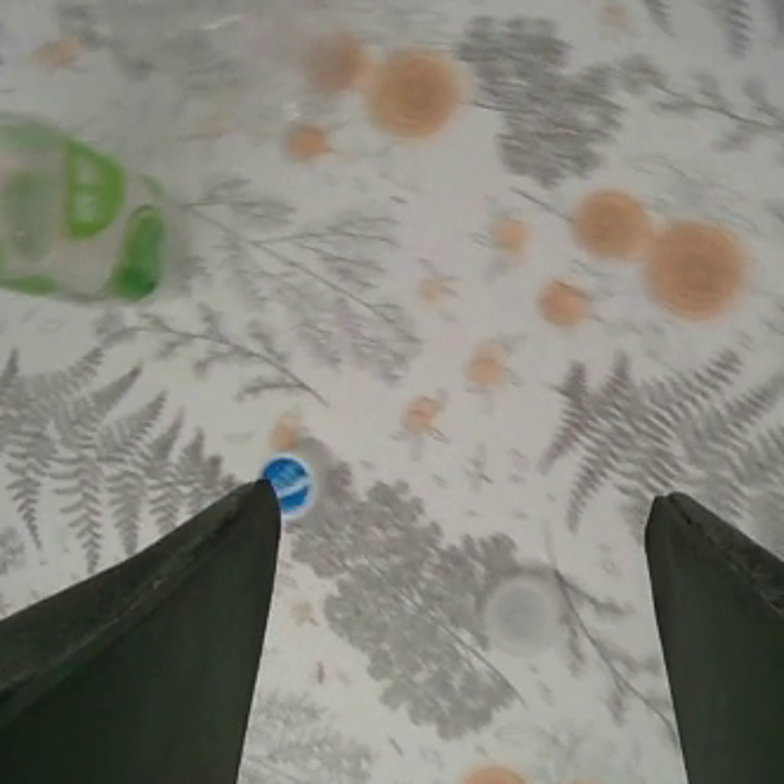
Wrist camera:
### What is the current distance between the fingertips and the pale cap at pixel (525, 610)?
A. 25.6 cm
B. 39.3 cm
C. 16.7 cm
A

### I want to know how far the green-labelled bottle at pixel (41, 213) is from the camera.
A. 32.7 cm
B. 22.4 cm
C. 15.4 cm
D. 47.7 cm
A

### For alignment with the green-labelled bottle at pixel (41, 213), what lateral step should the arm take?
A. left: 15.1 cm
B. right: 15.1 cm
A

